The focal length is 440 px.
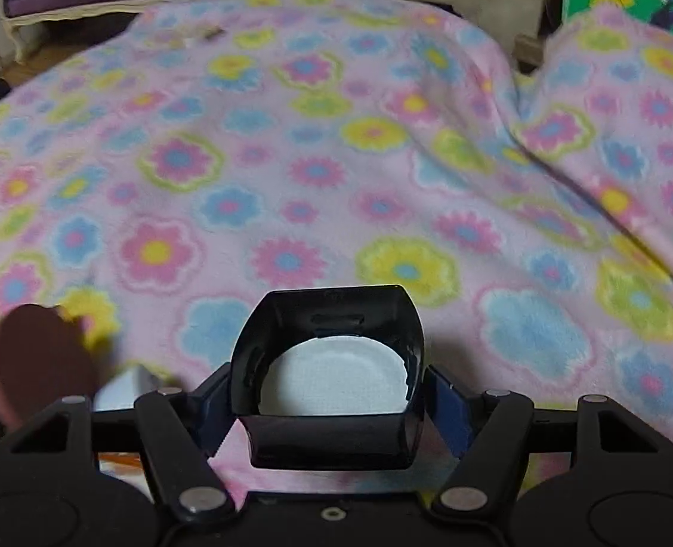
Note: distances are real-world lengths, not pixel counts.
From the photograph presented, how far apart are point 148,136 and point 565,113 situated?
0.378 metres

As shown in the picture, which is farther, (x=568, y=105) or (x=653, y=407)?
(x=568, y=105)

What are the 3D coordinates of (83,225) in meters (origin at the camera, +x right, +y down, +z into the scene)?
(-0.191, -0.036, 0.297)

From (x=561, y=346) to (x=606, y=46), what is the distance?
33.3 cm

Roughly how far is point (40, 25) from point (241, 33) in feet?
6.607

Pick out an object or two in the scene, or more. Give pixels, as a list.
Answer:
- small black open box [329, 376]

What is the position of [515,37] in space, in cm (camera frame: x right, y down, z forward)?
(27.8, -36.4, 58.2)

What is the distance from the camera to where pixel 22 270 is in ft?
0.920

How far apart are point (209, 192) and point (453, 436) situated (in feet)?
0.877

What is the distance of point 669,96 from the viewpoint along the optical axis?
1.006 feet

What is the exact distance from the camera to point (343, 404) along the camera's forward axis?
0.408ft

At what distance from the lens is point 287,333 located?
148mm

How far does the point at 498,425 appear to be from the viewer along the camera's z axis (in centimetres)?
7.9

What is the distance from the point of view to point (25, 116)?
48.8cm

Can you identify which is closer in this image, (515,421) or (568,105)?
(515,421)

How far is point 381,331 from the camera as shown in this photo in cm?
14.6

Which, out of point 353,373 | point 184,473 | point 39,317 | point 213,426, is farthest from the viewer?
point 39,317

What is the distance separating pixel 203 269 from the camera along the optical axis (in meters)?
0.274
